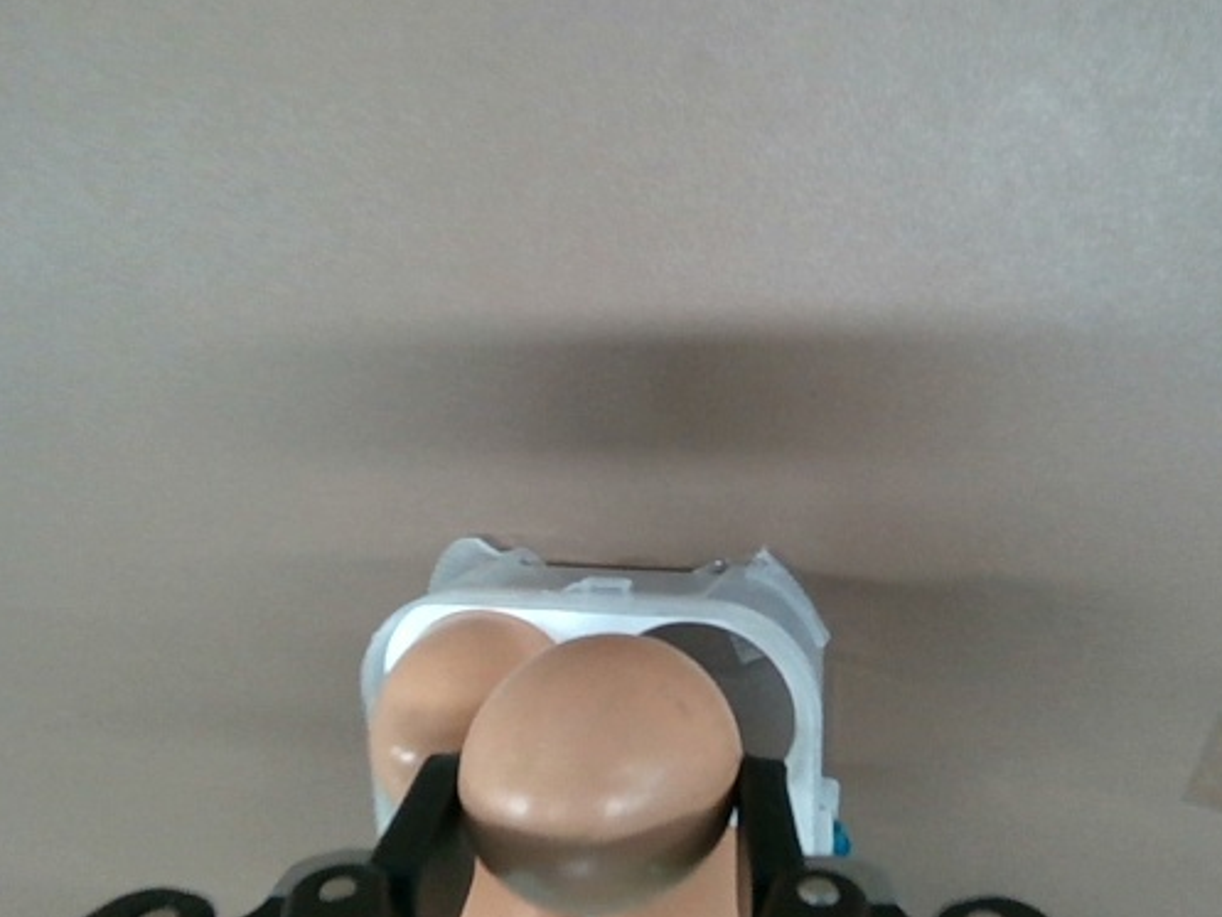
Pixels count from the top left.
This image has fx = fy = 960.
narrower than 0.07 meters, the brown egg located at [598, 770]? yep
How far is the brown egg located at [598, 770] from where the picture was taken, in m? 0.137 meters
